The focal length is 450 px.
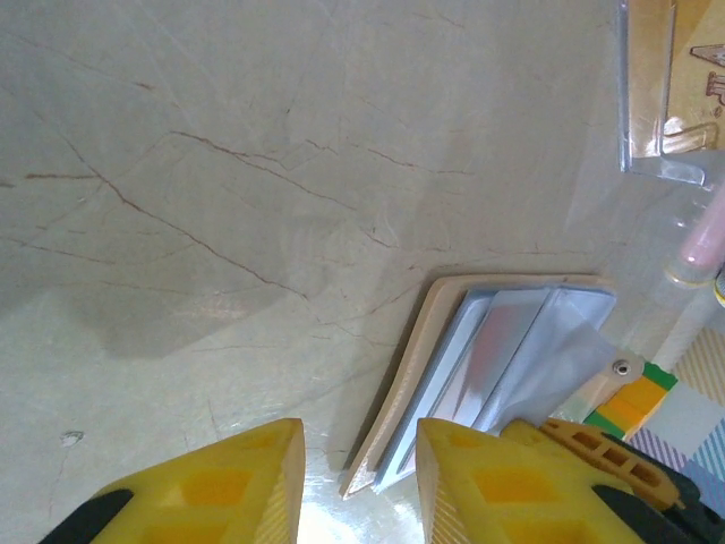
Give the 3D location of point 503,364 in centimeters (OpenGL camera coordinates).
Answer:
(7.0, -4.3, -20.9)

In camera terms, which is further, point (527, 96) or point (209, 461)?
point (527, 96)

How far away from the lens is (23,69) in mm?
64

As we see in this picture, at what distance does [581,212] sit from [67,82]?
0.193 m

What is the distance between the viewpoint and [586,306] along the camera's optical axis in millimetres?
241

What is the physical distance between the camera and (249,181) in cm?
9.4

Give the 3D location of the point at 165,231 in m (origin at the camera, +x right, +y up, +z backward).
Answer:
(-0.038, 0.008, -0.088)

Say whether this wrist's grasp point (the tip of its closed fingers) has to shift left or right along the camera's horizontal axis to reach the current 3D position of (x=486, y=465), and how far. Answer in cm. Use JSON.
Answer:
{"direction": "right", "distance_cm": 2.0}

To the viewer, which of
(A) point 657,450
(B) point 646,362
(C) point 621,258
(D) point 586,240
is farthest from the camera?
(A) point 657,450

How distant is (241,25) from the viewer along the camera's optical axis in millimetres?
78

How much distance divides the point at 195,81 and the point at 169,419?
0.269 ft

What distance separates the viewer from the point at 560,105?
0.147 meters

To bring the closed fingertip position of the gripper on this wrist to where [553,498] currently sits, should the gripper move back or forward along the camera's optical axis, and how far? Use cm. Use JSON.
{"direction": "back", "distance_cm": 3.0}

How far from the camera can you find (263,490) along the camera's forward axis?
63 millimetres

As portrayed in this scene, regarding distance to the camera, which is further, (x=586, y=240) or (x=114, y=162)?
(x=586, y=240)

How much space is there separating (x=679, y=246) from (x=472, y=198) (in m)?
0.267

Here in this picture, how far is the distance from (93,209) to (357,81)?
5.9cm

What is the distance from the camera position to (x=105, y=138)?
0.074 meters

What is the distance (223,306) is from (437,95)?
0.246ft

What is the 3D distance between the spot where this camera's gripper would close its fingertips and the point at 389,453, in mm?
104

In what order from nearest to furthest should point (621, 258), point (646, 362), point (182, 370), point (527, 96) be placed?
point (182, 370) → point (527, 96) → point (621, 258) → point (646, 362)

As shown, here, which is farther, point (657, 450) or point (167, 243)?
point (657, 450)

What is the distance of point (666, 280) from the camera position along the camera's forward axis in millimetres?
349

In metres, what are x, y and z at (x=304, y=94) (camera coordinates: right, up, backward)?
(-0.011, 0.037, -0.092)

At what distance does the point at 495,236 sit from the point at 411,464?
11.3 centimetres

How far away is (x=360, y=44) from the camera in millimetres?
94

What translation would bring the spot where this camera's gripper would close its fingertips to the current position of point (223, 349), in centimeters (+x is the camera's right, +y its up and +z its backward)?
(-3.4, 1.6, -2.0)
